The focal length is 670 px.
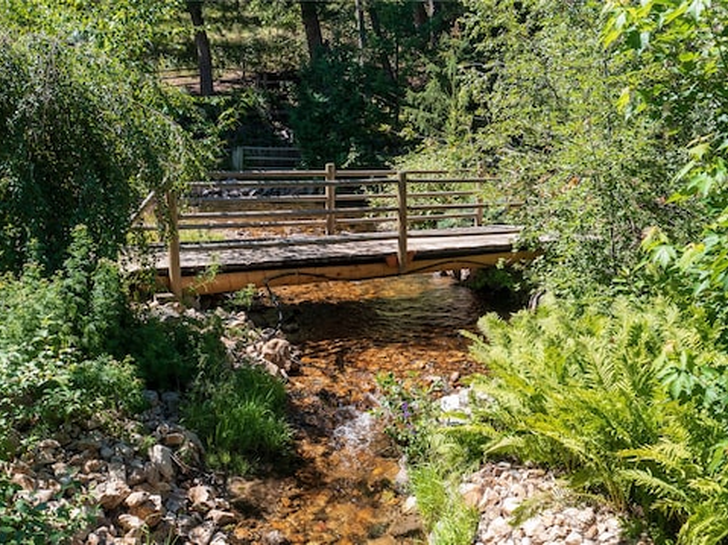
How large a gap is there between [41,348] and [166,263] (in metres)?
3.25

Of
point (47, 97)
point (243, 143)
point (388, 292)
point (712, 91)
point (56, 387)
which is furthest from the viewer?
point (243, 143)

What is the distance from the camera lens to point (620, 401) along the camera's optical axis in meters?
3.80

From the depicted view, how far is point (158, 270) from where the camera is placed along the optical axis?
759 centimetres

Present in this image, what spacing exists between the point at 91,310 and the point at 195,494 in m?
1.69

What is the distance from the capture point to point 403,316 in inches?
371

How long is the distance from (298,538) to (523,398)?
1783 mm

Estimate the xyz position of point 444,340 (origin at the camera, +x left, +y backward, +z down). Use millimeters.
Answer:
(-1011, -8439, 857)

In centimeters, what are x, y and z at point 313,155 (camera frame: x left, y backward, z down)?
(150, -2031, -352)

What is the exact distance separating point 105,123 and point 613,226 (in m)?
4.55

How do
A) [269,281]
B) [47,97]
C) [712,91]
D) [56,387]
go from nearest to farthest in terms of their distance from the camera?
[712,91]
[56,387]
[47,97]
[269,281]

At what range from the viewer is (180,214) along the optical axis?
24.9ft

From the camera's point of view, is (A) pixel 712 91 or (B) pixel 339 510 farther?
(B) pixel 339 510

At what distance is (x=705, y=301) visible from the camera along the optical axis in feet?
8.65

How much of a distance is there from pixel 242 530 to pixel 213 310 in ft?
12.6

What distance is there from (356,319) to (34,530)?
637cm

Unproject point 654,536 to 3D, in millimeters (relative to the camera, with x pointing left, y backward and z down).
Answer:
(-1527, -3525, 1391)

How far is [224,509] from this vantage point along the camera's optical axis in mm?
4671

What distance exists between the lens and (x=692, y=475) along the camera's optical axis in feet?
10.9

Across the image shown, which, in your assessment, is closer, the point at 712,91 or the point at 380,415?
the point at 712,91

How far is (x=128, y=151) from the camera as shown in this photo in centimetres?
585

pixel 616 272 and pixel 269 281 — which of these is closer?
pixel 616 272

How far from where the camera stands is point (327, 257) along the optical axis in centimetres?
854
